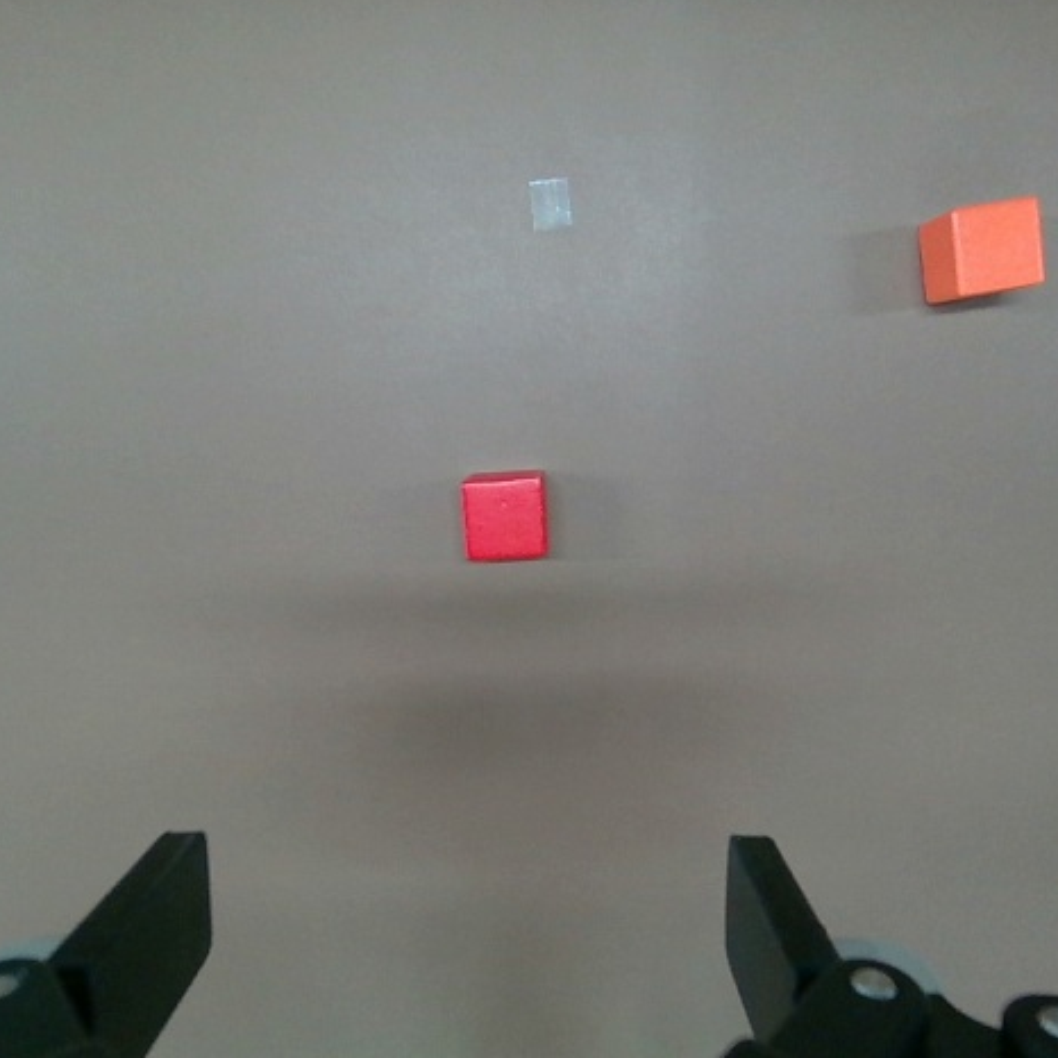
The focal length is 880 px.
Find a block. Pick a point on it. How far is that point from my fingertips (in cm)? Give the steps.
Where the fingertips would meet: pixel (471, 855), depth ~ 16.4 cm
Block: pixel (981, 250), depth ~ 50.3 cm
Forward = object depth - fingertip depth = 50.3 - 16.4 = 33.9 cm
Right of the fingertips ~ 27.2 cm
Down from the fingertips ~ -21.9 cm
Distance = sqrt(forward**2 + right**2 + down**2) = sqrt(33.9**2 + 27.2**2 + (-21.9)**2) = 48.7 cm
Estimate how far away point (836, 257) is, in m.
0.548
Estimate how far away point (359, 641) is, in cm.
59.4
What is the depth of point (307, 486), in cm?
58.0
